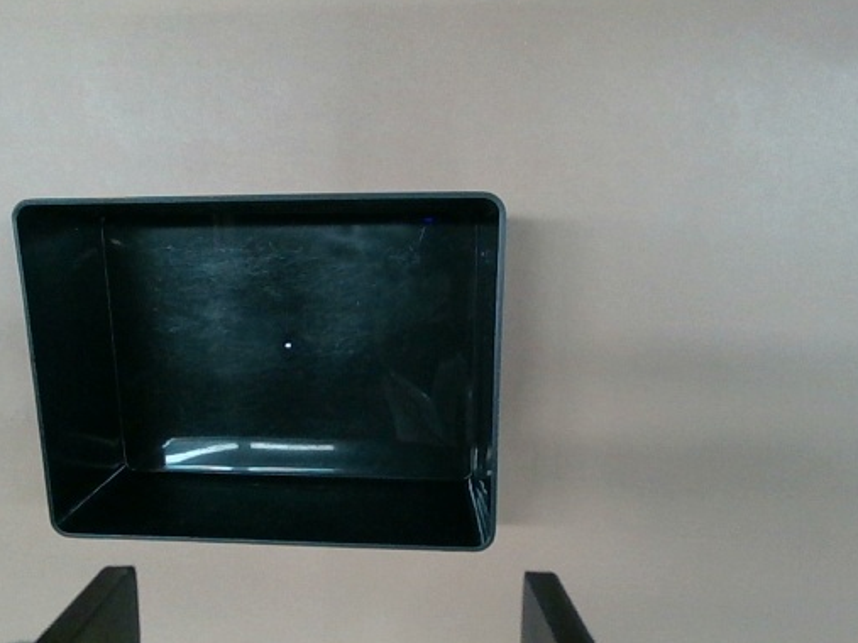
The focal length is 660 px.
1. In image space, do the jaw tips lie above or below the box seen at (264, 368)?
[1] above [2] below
[2] below
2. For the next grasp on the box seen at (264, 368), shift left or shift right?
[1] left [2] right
[1] left
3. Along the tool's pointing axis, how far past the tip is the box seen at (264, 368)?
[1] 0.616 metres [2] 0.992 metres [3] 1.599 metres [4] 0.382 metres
[4] 0.382 metres
